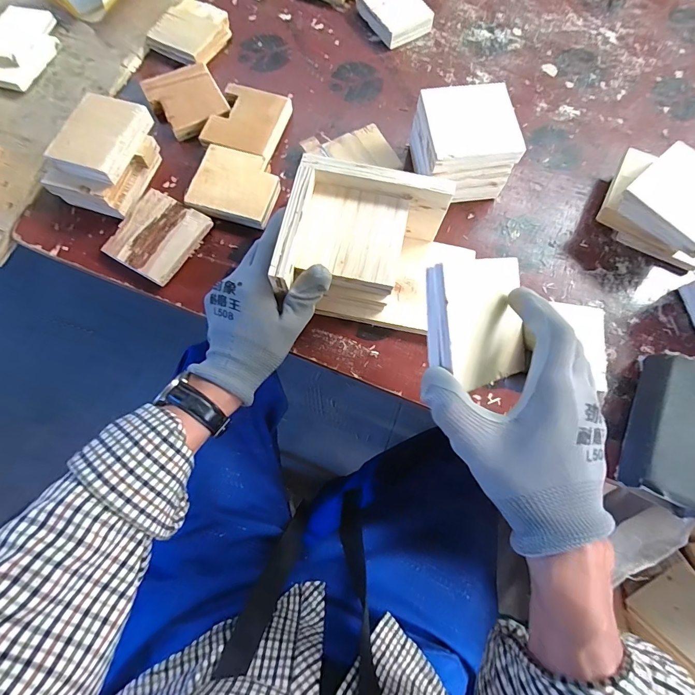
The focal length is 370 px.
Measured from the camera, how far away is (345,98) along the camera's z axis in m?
0.484

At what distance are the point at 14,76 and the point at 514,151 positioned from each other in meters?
0.603

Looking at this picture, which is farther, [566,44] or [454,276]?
[566,44]

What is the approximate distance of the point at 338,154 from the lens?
17.05 inches

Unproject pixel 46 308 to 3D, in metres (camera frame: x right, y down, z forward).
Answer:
(-0.910, -0.118, 1.133)

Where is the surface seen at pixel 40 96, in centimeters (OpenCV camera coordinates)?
(-38.4, -31.4, 46.8)

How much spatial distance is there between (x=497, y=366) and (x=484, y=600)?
0.342m

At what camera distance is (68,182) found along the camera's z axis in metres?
0.391

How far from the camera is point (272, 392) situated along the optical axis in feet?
1.881

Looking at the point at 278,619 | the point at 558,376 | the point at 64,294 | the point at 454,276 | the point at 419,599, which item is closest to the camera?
the point at 558,376

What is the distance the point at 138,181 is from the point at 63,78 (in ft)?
0.690

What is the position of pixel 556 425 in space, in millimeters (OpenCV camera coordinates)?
(123, 46, 221)

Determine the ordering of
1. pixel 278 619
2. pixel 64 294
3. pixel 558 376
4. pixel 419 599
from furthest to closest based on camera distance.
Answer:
1. pixel 64 294
2. pixel 419 599
3. pixel 278 619
4. pixel 558 376

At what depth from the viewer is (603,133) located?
18.53 inches

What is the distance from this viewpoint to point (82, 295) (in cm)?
119.4

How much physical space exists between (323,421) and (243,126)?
71.4 centimetres

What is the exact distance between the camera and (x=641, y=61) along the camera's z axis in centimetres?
50.0

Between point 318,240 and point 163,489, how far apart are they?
0.241m

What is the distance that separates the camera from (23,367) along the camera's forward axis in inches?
44.06

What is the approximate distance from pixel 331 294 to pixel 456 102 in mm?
235

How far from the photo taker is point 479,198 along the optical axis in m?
0.437

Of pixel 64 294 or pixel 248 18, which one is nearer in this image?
pixel 248 18
